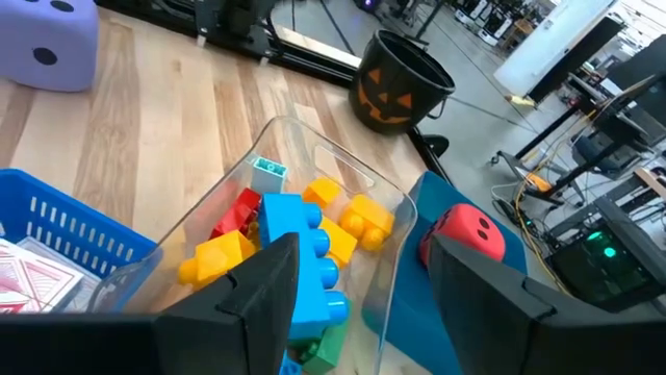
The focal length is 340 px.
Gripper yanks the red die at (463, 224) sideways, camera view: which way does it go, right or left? Left.
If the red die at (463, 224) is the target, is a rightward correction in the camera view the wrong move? No.
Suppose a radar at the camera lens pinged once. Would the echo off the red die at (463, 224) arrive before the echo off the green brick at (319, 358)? No.
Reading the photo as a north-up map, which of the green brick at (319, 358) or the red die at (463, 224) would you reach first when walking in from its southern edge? The green brick.
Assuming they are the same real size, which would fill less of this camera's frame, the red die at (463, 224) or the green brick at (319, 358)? The red die.
